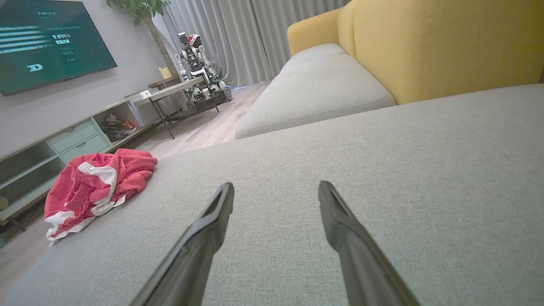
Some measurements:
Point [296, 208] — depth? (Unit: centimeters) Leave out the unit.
27.2

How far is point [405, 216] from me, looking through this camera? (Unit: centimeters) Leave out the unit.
21.9

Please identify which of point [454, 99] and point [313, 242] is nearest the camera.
point [313, 242]

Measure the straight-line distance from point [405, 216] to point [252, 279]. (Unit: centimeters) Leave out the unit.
17.5

